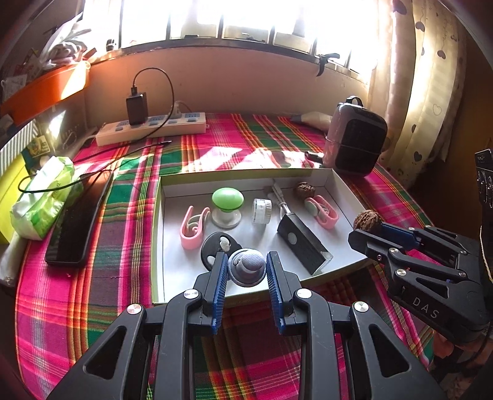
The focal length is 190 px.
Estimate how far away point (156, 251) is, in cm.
15.0
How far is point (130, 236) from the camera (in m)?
0.182
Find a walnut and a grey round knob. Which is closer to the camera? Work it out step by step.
Walnut: pixel (303, 190), depth ≈ 23.6 cm
Grey round knob: pixel (245, 263), depth ≈ 10.1 cm
Comparison: 10.1 < 23.6
Closer to the camera: grey round knob
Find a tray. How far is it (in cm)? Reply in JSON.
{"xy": [177, 267], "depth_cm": 16.4}
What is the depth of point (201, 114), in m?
0.382
